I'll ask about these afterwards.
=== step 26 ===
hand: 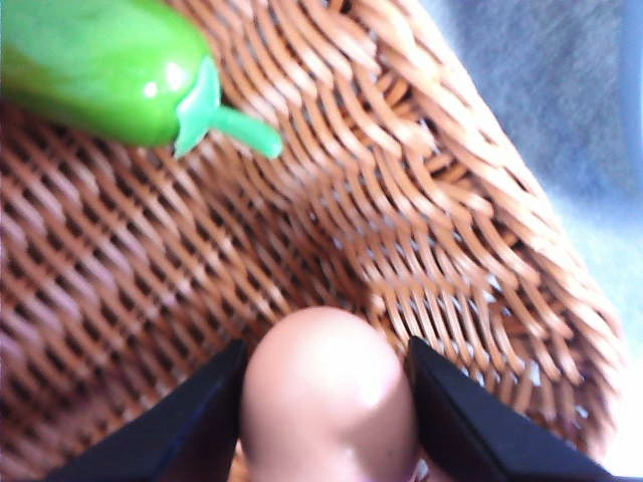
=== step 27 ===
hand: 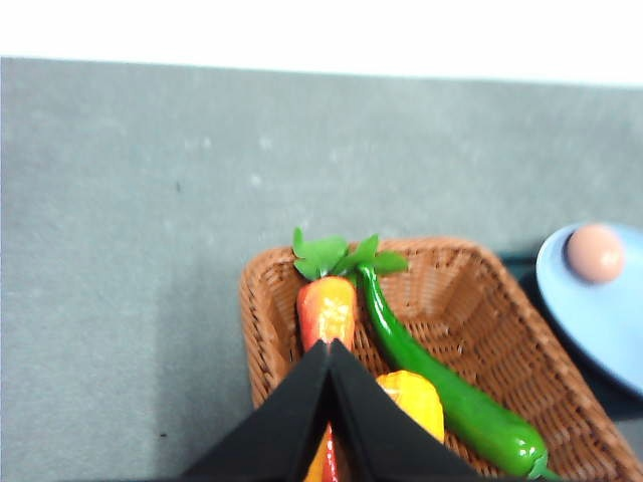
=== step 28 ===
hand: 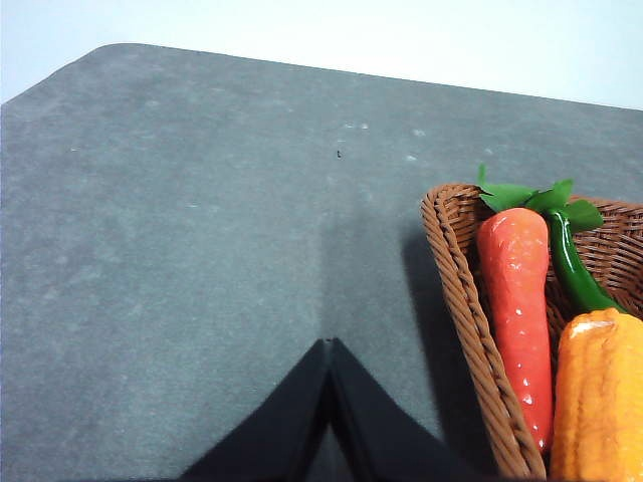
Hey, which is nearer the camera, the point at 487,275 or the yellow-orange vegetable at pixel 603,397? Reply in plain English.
Weighing the point at 487,275 against the yellow-orange vegetable at pixel 603,397 for camera distance, the nearer is the yellow-orange vegetable at pixel 603,397.

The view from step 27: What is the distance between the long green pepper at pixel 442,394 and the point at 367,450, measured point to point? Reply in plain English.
The direct distance between the long green pepper at pixel 442,394 and the point at 367,450 works out to 0.237 m.

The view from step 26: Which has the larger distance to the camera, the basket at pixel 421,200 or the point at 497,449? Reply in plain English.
Of the basket at pixel 421,200 and the point at 497,449, the one farther from the camera is the basket at pixel 421,200.

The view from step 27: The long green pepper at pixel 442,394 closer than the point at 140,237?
yes

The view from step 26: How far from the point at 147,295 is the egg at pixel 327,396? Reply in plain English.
The egg at pixel 327,396 and the point at 147,295 sit about 0.063 m from each other.

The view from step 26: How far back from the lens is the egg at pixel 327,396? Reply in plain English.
The distance from the camera to the egg at pixel 327,396 comes out to 0.092 m.

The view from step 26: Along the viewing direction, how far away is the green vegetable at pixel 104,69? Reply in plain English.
The green vegetable at pixel 104,69 sits 0.087 m from the camera.

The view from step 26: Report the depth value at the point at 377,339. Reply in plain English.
From where the picture was taken, the point at 377,339 is about 0.106 m away.

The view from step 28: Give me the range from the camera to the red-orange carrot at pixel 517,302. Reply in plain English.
From where the picture was taken, the red-orange carrot at pixel 517,302 is about 0.246 m away.

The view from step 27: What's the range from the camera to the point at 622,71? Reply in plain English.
In camera coordinates, the point at 622,71 has a depth of 0.831 m.

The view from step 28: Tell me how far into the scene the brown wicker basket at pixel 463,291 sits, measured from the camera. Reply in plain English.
The camera depth at the brown wicker basket at pixel 463,291 is 0.224 m.

